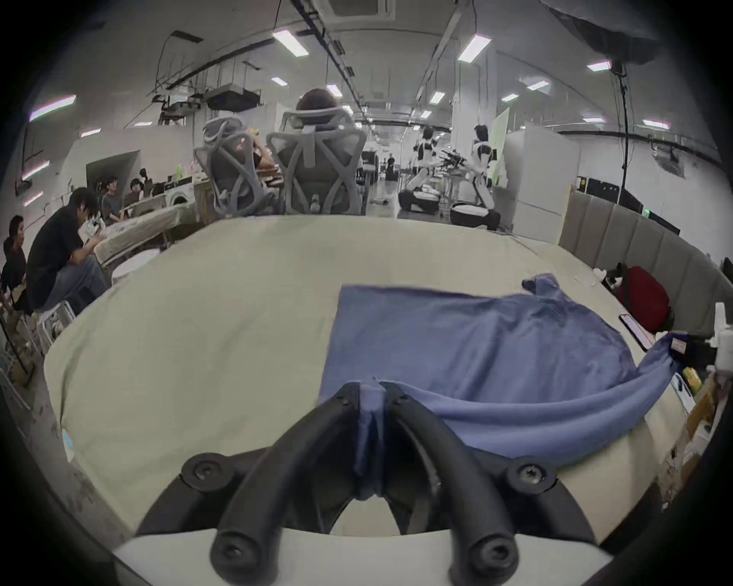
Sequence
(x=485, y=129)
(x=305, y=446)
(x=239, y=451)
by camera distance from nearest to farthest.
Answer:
1. (x=305, y=446)
2. (x=239, y=451)
3. (x=485, y=129)

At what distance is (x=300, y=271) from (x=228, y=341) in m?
0.242

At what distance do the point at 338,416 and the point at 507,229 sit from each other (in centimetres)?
358.8

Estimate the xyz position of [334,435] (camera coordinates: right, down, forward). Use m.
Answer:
(-0.012, 0.054, 0.071)

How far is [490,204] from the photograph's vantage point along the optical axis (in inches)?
101.73

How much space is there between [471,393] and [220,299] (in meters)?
0.466

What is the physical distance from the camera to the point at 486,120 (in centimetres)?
376.9

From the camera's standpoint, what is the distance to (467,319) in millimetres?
349

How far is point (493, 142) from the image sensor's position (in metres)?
2.766

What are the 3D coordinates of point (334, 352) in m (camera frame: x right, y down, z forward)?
(-0.045, 0.080, 0.286)

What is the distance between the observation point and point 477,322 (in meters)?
0.341

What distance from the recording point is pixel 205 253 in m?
0.596

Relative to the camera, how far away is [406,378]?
253 millimetres

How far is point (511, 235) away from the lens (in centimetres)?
92.0

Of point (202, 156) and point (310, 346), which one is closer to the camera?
point (310, 346)

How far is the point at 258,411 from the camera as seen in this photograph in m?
0.200

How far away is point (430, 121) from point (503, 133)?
4139mm

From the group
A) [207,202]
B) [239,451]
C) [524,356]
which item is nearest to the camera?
[239,451]

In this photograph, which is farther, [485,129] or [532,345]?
[485,129]

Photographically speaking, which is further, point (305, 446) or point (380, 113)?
point (380, 113)

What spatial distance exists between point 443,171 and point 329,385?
388.7 centimetres

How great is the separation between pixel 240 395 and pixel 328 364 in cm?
11.9

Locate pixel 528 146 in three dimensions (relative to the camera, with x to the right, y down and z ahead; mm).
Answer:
(2168, -1985, 1937)
